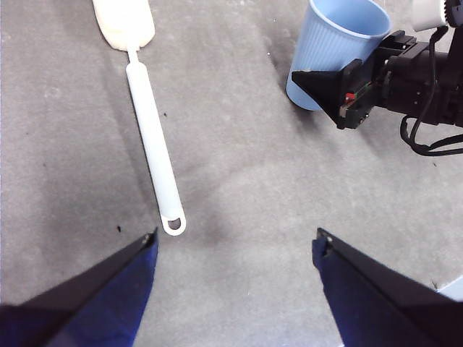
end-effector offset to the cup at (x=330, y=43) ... 8.7 centimeters to the right, 7.8 centimeters up and 21.7 centimeters forward
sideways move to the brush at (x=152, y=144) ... 7.3 centimeters to the left
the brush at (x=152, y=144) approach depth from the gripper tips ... 16.1 centimeters
